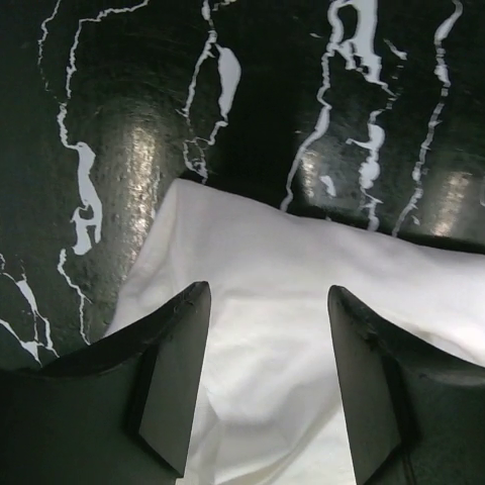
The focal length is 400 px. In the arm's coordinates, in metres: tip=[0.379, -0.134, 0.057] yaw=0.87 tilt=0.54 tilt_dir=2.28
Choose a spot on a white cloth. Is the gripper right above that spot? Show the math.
White cloth: at (269, 421)
Where the gripper would land: (263, 267)
Gap right in the image ~ 0.004 m
Gap up in the image ~ -0.091 m
Image right, in the arm's axes = (cos(yaw), sin(yaw)) = (cos(0.87), sin(0.87)) = (0.645, 0.764)
Image up, in the arm's axes = (-sin(yaw), cos(yaw)) = (-0.764, 0.645)
Move = gap right * image right + gap up * image up = 0.004 * (0.645, 0.764) + (-0.091) * (-0.764, 0.645) = (0.072, -0.056) m
Target = tip + move = (0.379, -0.134) + (0.072, -0.056) = (0.451, -0.190) m
Distance to move = sqrt(0.072**2 + (-0.056)**2) = 0.091 m
Lined up (within 0.02 m)? 0.091 >= 0.02, so no
